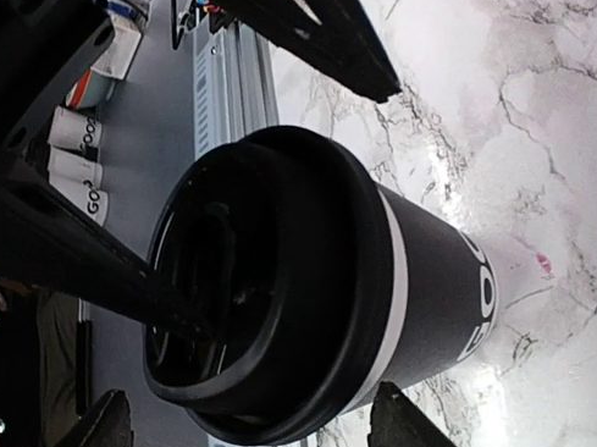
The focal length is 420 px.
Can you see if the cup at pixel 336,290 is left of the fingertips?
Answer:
Nope.
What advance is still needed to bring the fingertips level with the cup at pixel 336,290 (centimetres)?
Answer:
Around 0.8 centimetres.
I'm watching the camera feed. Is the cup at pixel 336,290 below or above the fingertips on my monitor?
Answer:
Above.
